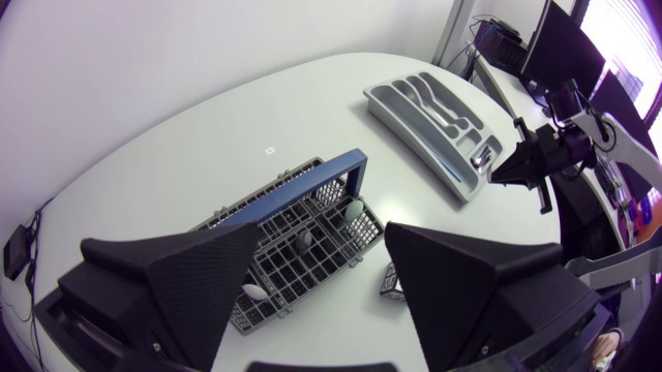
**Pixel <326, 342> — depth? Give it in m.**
~0.290 metres.

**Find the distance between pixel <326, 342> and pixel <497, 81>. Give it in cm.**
~121.9 centimetres.

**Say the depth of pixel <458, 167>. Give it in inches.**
~19.3 inches.

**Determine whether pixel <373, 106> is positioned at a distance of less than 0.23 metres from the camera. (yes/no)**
No.

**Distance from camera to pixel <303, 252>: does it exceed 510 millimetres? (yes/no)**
No.

